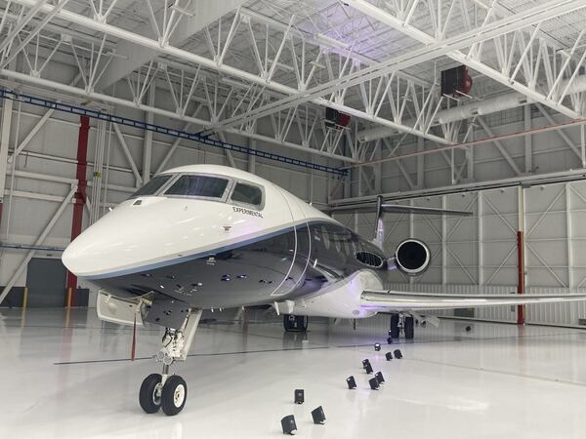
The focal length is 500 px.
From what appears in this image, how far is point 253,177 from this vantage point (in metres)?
7.38

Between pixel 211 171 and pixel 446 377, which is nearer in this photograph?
pixel 211 171

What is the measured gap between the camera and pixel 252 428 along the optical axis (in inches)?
196

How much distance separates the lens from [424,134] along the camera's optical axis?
20109mm

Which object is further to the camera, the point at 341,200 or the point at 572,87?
the point at 341,200

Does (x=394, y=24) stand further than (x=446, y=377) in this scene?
Yes

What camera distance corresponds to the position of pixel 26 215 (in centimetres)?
2039

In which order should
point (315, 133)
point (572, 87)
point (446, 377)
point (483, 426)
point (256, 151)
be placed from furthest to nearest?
1. point (315, 133)
2. point (256, 151)
3. point (572, 87)
4. point (446, 377)
5. point (483, 426)

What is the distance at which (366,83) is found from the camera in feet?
67.6

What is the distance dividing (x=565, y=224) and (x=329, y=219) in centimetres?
1438

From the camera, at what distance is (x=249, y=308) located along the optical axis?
952 inches

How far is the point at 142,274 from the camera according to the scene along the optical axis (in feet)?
17.6

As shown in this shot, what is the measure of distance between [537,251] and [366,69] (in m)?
12.4

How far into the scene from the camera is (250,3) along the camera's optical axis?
50.1ft

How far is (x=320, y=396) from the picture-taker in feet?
21.1

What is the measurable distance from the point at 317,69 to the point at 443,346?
1291cm

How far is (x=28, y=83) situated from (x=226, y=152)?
9493mm

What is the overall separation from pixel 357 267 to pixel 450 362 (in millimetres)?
3125

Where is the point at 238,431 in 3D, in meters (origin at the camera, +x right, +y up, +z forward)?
(-0.53, -2.09, 4.86)

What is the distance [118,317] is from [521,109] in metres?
21.9

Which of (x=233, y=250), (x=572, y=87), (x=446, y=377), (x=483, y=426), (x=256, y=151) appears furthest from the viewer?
(x=256, y=151)

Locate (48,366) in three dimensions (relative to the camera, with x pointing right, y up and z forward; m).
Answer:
(-3.92, -2.36, 7.94)

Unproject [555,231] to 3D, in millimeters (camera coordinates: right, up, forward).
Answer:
(11082, -516, 20922)
